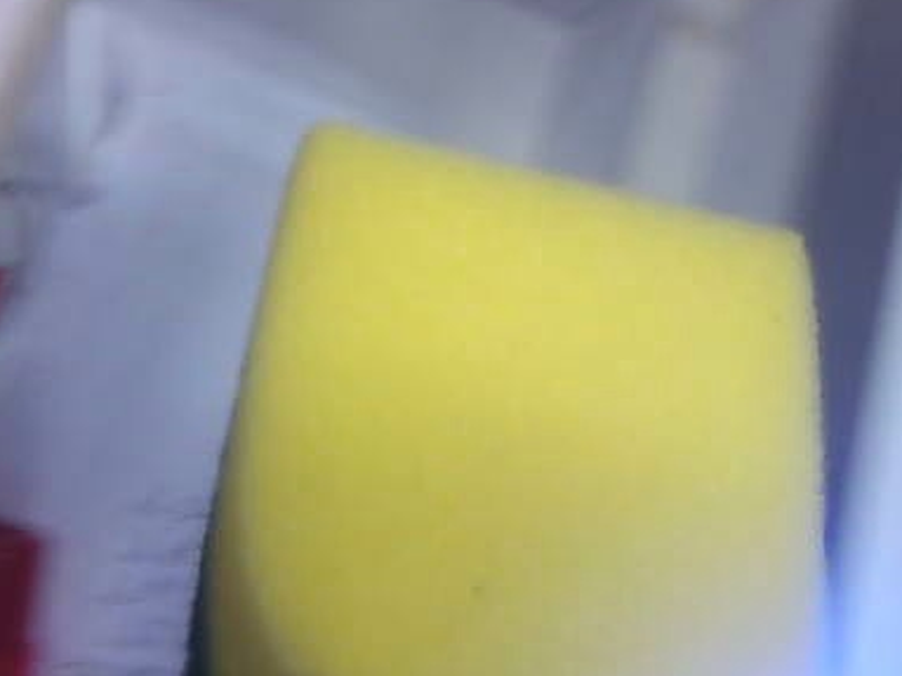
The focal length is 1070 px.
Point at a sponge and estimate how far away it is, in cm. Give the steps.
Position in the image: (512, 495)
Edges: (218, 490), (815, 613)
Size in pixels = √((815 - 218)² + (613 - 490)²) = 610 px
Physical size ≈ 6.5 cm
Distance from the camera = focal length × physical size / size in pixels = 1070 × 6.5 / 610 = 11.4 cm
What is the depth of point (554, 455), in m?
0.113
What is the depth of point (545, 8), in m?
0.310
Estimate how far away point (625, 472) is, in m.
0.115
